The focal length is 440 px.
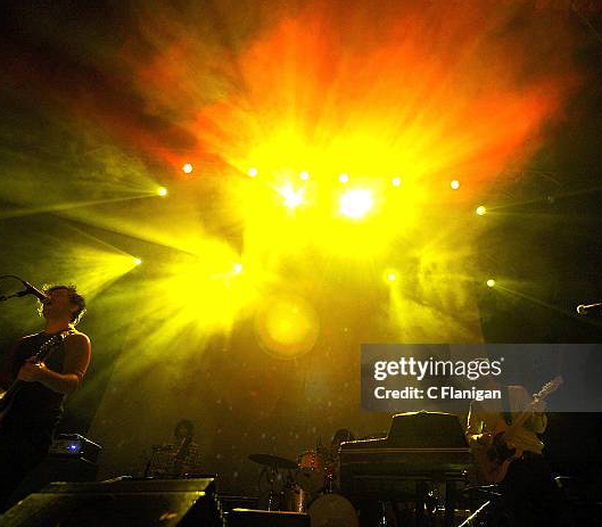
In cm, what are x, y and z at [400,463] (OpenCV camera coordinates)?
(57, 115, 247)

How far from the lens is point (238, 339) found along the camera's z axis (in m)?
8.84

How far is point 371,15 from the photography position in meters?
4.60

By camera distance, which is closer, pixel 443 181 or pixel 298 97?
pixel 298 97

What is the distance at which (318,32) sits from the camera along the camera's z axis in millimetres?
4819

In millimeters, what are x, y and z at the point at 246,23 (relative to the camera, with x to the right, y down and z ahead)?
(-583, -2557, 4729)

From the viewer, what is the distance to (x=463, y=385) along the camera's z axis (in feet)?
25.8

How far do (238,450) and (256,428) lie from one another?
495mm

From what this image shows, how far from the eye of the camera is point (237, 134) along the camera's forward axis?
6473 millimetres

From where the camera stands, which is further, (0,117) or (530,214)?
(530,214)

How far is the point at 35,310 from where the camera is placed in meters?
5.81

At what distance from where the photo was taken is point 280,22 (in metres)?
4.71

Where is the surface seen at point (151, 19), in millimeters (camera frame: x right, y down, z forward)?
(-1599, -2609, 4752)

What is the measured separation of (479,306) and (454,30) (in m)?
5.15

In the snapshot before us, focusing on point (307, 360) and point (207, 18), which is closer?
point (207, 18)

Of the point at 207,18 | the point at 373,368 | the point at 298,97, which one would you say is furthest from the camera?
the point at 373,368

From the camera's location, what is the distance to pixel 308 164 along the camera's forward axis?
708cm

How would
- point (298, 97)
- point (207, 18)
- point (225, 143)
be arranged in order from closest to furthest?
point (207, 18)
point (298, 97)
point (225, 143)

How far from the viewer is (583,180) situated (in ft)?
20.8

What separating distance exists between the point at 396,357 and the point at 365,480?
5.82 metres

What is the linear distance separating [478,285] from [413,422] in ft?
21.0

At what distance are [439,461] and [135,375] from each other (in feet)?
23.5

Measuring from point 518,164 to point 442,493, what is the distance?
4755 millimetres
